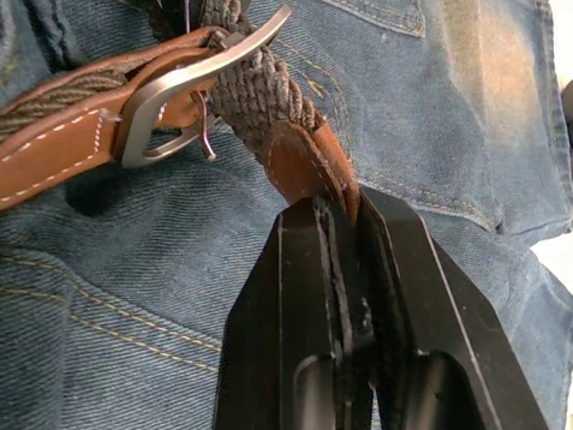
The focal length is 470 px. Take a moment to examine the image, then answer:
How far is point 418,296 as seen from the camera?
0.206 feet

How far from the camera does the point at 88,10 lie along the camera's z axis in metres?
0.125

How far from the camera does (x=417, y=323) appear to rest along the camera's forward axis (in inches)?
2.35

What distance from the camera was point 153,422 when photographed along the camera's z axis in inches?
5.34

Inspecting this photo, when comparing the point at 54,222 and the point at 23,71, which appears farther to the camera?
the point at 54,222

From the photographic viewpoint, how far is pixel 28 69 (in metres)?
0.084

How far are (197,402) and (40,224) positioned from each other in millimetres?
70

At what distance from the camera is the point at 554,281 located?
0.357 m

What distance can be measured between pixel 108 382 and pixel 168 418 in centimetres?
2.3

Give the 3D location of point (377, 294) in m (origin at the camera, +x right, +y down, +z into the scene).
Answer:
(0.013, 0.011, 0.068)

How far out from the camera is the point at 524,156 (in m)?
0.350

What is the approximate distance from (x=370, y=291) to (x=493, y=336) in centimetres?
1.8

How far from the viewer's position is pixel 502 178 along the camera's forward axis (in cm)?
30.5

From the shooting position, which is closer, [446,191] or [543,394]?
[446,191]

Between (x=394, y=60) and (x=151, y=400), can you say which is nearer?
(x=151, y=400)

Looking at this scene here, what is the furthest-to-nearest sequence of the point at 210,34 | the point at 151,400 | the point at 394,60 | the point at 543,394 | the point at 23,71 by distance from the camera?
the point at 543,394 → the point at 394,60 → the point at 151,400 → the point at 210,34 → the point at 23,71

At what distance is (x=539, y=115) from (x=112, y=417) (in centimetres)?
39.7

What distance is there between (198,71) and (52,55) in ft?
0.104

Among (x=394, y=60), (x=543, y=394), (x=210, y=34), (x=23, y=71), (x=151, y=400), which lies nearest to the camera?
(x=23, y=71)

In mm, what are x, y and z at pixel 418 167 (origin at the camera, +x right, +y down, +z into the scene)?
(66, -24, 236)

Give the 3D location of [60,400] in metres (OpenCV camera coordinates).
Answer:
(-0.051, 0.042, 0.113)

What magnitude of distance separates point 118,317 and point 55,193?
3.6 centimetres

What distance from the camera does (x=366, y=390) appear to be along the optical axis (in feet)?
0.219
